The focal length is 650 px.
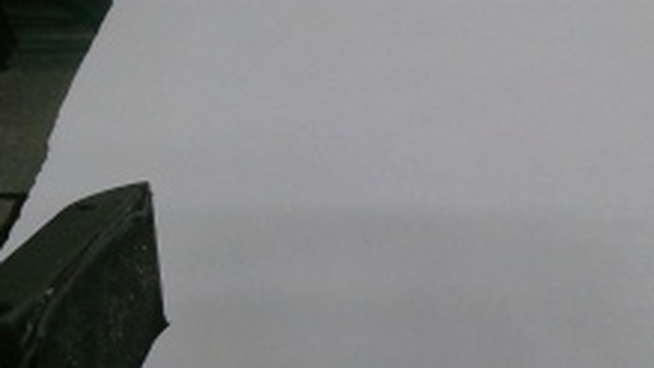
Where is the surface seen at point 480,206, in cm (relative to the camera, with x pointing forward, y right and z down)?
(16.0, 3.9, 0.6)

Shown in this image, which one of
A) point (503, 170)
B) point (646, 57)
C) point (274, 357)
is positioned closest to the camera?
point (274, 357)

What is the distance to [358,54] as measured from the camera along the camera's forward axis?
0.664ft

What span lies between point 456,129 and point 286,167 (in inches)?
1.91

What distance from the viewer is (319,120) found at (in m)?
0.182

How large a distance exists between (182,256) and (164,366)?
0.093 ft

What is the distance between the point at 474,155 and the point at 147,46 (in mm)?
108

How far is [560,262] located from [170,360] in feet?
0.302

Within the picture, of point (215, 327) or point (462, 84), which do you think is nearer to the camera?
point (215, 327)

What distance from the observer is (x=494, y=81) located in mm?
194

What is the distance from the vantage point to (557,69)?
0.650ft

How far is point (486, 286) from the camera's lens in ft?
0.483

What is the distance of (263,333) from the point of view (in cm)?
14.2

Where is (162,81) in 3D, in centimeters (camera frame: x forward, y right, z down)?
(19.4, -4.9, -3.0)

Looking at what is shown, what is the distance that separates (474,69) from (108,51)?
11.4cm

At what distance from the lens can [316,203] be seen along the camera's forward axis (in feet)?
0.534

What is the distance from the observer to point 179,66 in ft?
0.652

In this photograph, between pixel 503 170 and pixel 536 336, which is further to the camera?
pixel 503 170

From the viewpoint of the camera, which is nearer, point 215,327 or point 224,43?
point 215,327

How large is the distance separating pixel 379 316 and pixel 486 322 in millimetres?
24

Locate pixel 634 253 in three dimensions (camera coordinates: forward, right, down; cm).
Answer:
(15.1, 7.4, 1.7)

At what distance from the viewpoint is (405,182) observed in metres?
0.165

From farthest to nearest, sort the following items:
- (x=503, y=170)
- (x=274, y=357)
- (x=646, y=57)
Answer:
1. (x=646, y=57)
2. (x=503, y=170)
3. (x=274, y=357)
